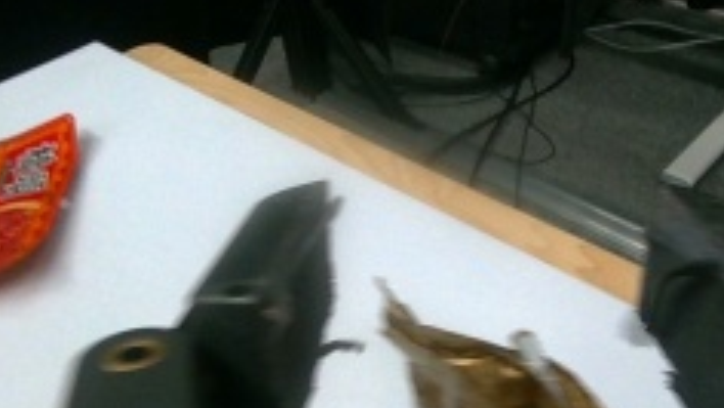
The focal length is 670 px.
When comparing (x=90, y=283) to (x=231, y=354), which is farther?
(x=90, y=283)

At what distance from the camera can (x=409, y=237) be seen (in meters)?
0.450

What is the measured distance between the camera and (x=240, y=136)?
56.9cm

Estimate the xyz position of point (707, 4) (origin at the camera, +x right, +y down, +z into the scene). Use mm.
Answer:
(1053, -609, 1939)

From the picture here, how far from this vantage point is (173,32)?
1.573 metres

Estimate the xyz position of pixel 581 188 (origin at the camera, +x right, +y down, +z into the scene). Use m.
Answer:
(0.486, -0.034, 1.436)

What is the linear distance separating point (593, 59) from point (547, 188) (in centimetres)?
60.1

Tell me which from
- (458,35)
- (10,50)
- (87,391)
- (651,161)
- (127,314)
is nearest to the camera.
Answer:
(87,391)

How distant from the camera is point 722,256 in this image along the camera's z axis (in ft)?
0.251

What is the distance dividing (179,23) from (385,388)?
1.383 metres

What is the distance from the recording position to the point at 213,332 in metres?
0.073

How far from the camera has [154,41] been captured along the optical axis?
155.3 cm

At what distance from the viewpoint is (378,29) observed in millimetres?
1595

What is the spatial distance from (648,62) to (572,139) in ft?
1.443

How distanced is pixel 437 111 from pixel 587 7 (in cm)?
53.9

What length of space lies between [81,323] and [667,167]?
1.360 meters

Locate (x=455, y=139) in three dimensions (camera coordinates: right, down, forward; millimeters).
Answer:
(232, -158, 1621)

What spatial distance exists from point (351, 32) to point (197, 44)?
1.211ft

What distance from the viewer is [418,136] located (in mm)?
1651

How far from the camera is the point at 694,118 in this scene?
5.208ft

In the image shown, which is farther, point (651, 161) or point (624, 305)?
point (651, 161)

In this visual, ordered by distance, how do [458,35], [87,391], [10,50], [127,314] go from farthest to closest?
1. [458,35]
2. [10,50]
3. [127,314]
4. [87,391]
